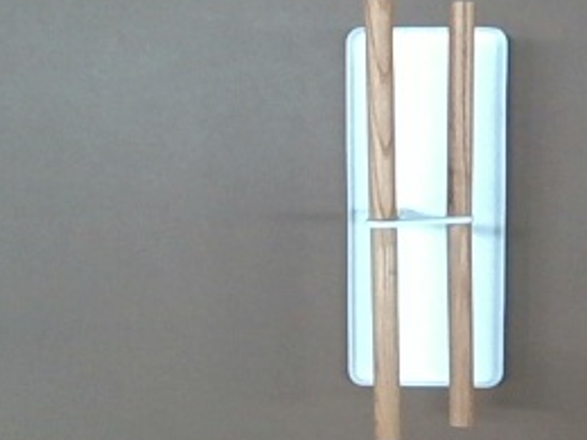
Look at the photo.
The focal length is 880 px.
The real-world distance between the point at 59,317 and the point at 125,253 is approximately 0.066 m.
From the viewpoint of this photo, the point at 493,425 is 0.590 m away.
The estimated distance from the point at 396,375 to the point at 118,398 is 0.249 m.
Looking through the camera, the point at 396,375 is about 0.476 m away.
